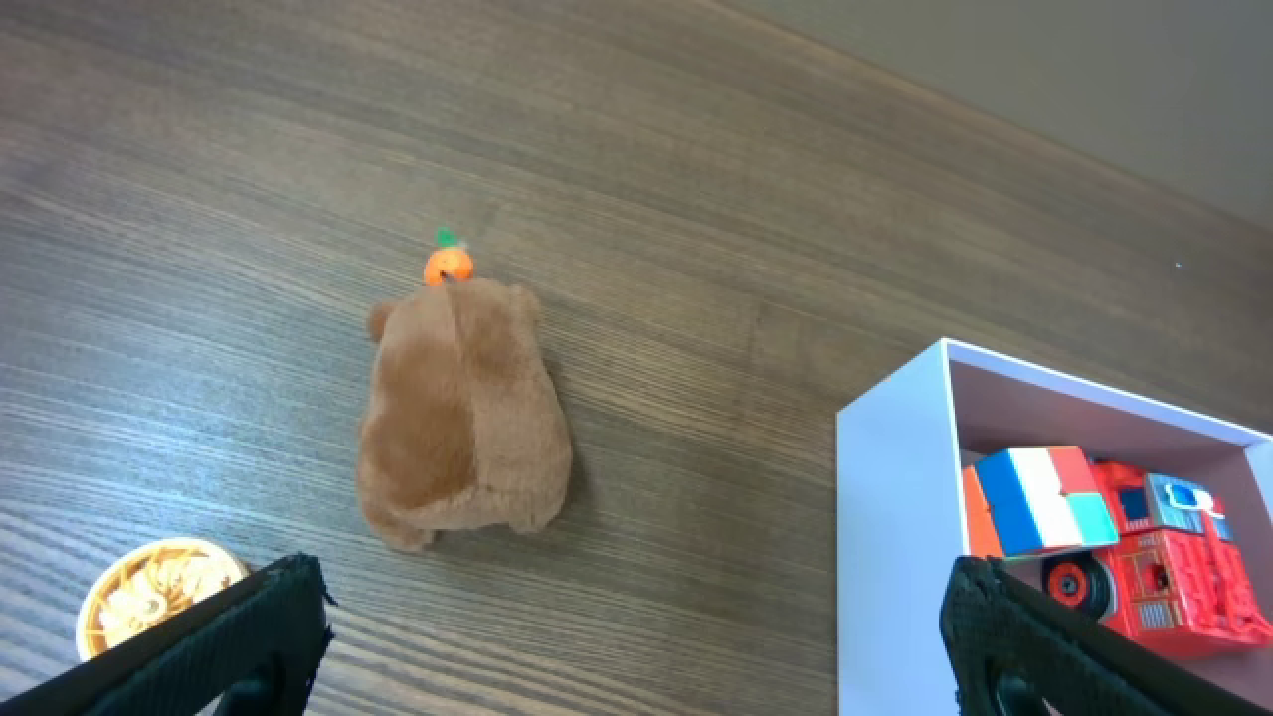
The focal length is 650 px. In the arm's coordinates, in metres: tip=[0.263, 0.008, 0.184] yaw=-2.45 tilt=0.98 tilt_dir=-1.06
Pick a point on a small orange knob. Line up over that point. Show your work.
Small orange knob: at (448, 267)
Where the gripper would land: (508, 665)
Offset right in the image: about -0.046 m
Offset up in the image: about 0.154 m
Image right, in the arm's axes = (cos(yaw), sin(yaw)) = (cos(-2.45), sin(-2.45)) = (-0.770, -0.638)
Image up, in the arm's axes = (-sin(yaw), cos(yaw)) = (0.638, -0.770)
Move = offset right * image right + offset up * image up = -0.046 * (-0.770, -0.638) + 0.154 * (0.638, -0.770) = (0.134, -0.089) m
Target = tip + move = (0.263, 0.008) + (0.134, -0.089) = (0.397, -0.081) m
Length of the move = sqrt(0.134^2 + (-0.089)^2) = 0.161 m
Lined up to begin with (within 0.02 m)? 0.161 >= 0.02, so no
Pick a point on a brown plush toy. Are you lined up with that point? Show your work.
Brown plush toy: at (466, 438)
Where the gripper would land: (508, 665)
Offset right in the image: about -0.029 m
Offset up in the image: about 0.064 m
Image right, in the arm's axes = (cos(yaw), sin(yaw)) = (cos(-2.45), sin(-2.45)) = (-0.770, -0.638)
Image up, in the arm's axes = (-sin(yaw), cos(yaw)) = (0.638, -0.770)
Move = offset right * image right + offset up * image up = -0.029 * (-0.770, -0.638) + 0.064 * (0.638, -0.770) = (0.063, -0.031) m
Target = tip + move = (0.263, 0.008) + (0.063, -0.031) = (0.326, -0.023) m
Length of the move = sqrt(0.063^2 + (-0.031)^2) = 0.070 m
Lined up (within 0.02 m)? 0.070 >= 0.02, so no
